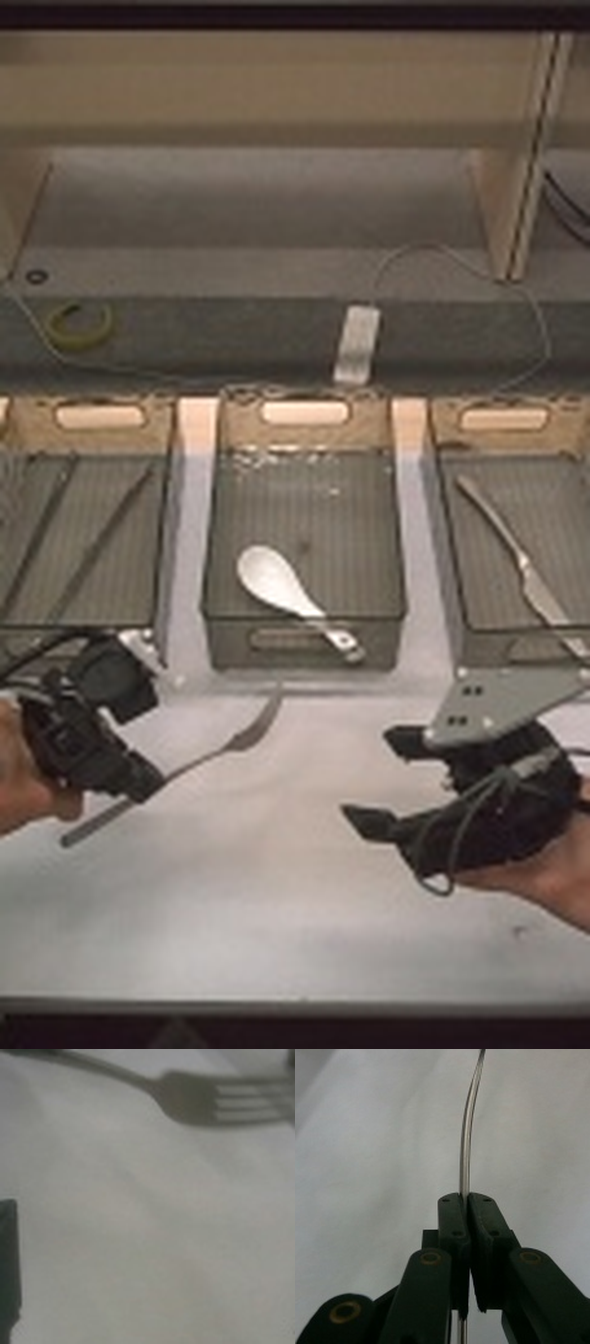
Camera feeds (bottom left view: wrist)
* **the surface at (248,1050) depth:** 11.3 inches
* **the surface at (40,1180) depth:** 9.3 inches
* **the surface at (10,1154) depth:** 9.7 inches
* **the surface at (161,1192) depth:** 9.2 inches
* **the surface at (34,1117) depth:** 10.2 inches
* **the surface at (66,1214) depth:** 8.9 inches
